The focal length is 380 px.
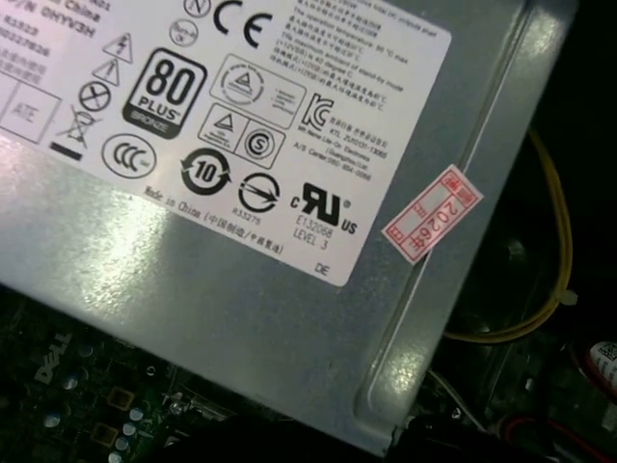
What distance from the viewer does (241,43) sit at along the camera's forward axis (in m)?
0.056

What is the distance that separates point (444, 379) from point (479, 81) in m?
0.169

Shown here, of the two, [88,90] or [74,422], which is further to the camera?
[74,422]

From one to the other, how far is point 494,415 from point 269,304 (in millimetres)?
202

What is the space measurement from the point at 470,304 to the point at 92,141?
206mm

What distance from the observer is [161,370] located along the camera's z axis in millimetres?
189

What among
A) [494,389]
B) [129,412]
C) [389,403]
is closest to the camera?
[389,403]

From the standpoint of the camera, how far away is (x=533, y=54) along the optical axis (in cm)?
5.9

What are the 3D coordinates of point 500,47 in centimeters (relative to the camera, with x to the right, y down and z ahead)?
(3.0, -2.9, 5.9)

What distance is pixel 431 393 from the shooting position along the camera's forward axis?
19.5cm

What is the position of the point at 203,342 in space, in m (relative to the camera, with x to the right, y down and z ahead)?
(-0.015, 0.015, 0.054)

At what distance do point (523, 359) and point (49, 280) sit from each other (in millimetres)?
225

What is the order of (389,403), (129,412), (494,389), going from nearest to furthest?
(389,403)
(129,412)
(494,389)

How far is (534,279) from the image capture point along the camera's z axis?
0.213 meters

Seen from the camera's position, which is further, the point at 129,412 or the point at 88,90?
the point at 129,412

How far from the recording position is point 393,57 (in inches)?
2.27

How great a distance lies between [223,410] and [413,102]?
0.584 feet

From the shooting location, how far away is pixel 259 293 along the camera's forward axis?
54 mm

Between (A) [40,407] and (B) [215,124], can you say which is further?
(A) [40,407]

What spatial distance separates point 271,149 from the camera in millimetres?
56

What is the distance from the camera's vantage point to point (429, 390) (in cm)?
19.6

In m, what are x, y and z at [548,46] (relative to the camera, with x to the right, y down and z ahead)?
(0.038, -0.030, 0.059)
